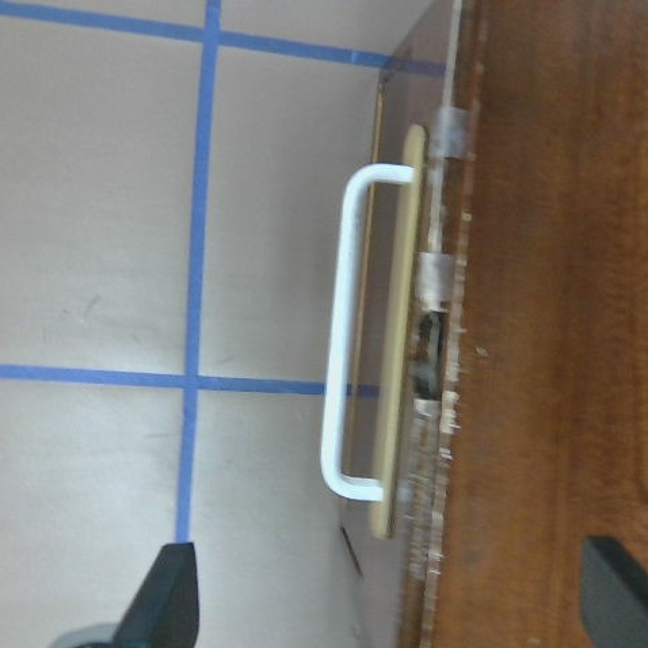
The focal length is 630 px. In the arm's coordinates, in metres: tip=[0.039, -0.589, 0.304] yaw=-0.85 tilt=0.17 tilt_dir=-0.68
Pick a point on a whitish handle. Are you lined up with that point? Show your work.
Whitish handle: at (363, 488)
Going straight down, the gripper lands at: (285, 372)
Offset right in the image ≈ 0.025 m
Offset up in the image ≈ -0.035 m
Image right, in the arm's axes = (cos(yaw), sin(yaw)) = (cos(-0.85), sin(-0.85)) = (0.660, -0.751)
Image up, in the arm's axes = (-sin(yaw), cos(yaw)) = (0.751, 0.660)
Move = offset right · image right + offset up · image up = 0.025 · (0.660, -0.751) + (-0.035) · (0.751, 0.660) = (-0.010, -0.042) m
Target = tip + move = (0.039, -0.589) + (-0.010, -0.042) = (0.029, -0.631) m
Distance to move = √((-0.010)² + (-0.042)²) = 0.043 m
Lined up (within 0.02 m)? 0.043 ≥ 0.02, so no
